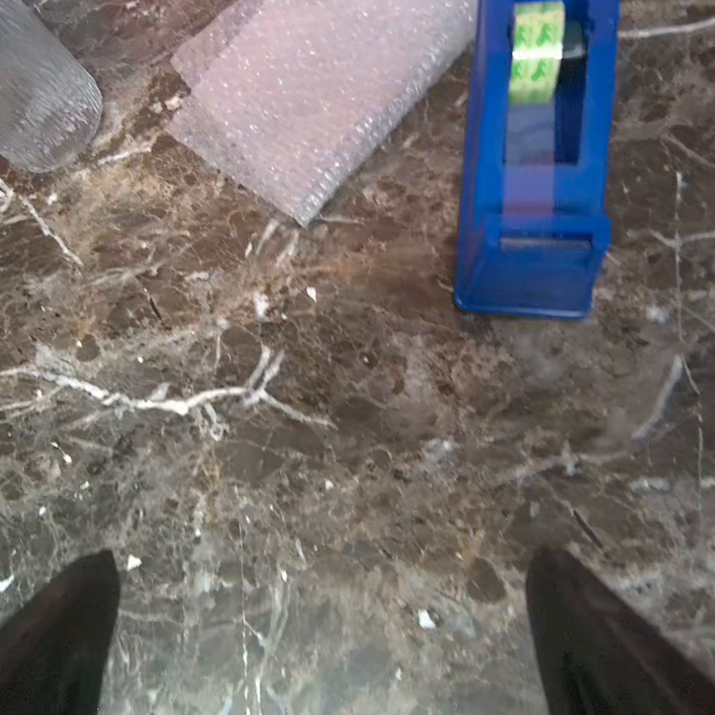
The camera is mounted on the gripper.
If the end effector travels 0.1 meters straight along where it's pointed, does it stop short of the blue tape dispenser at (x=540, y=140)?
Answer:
Yes
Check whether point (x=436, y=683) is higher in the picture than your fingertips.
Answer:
No.
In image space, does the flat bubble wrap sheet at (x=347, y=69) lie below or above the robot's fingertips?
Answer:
In the picture, the flat bubble wrap sheet at (x=347, y=69) is above the robot's fingertips.
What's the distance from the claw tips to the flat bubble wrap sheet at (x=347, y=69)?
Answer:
The flat bubble wrap sheet at (x=347, y=69) is 279 millimeters away.
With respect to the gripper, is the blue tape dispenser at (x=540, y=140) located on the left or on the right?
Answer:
Right, judging by the image.
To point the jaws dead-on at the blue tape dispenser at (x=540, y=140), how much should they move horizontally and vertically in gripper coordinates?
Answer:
To center the blue tape dispenser at (x=540, y=140) on the tool axis, the gripper moves 94 millimeters to the right and 61 millimeters up.
